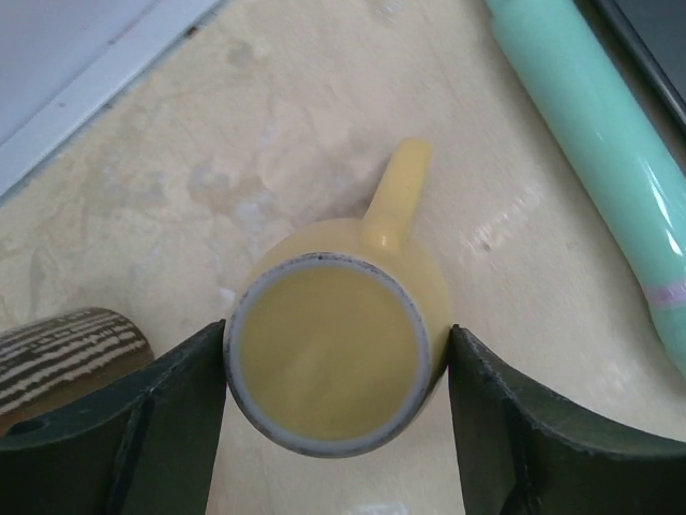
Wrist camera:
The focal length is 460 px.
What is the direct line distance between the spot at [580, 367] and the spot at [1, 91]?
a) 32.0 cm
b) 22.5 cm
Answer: a
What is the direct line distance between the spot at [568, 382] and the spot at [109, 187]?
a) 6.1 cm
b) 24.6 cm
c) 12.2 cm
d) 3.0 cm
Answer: b
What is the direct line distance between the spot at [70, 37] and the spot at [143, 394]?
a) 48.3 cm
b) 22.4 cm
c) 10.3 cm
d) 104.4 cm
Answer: b
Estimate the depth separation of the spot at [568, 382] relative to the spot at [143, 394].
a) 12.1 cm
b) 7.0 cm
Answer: a
